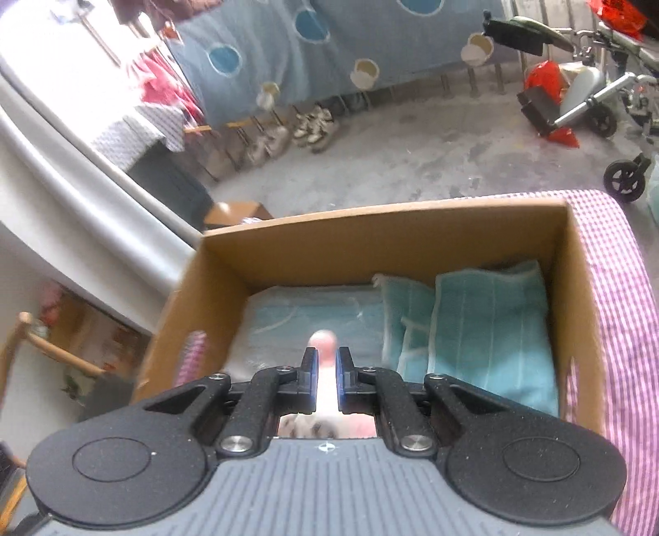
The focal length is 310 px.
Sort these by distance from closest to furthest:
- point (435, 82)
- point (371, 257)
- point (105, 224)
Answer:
point (371, 257)
point (105, 224)
point (435, 82)

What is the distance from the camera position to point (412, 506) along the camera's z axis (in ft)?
0.147

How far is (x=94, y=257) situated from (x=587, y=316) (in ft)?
4.068

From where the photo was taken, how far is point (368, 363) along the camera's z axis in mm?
279

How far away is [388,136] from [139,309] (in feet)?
4.197

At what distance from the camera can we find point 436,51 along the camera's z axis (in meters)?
1.013

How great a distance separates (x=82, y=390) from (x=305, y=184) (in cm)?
140.7

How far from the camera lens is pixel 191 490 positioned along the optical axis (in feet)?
0.147

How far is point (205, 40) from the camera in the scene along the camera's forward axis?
1.125 metres

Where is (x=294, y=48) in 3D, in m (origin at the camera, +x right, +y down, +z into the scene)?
(-0.163, -1.092, 1.147)

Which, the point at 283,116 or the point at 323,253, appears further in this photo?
the point at 283,116

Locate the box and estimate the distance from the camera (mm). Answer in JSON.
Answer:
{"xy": [371, 231], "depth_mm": 258}

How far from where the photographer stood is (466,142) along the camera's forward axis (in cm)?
104.0

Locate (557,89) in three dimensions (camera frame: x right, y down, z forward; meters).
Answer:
(0.802, -0.669, 0.695)

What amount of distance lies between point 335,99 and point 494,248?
147.8 centimetres

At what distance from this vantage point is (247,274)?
1.231 feet

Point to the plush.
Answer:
[323,344]

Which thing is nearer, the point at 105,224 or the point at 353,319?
the point at 353,319

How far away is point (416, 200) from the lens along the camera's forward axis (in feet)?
3.307
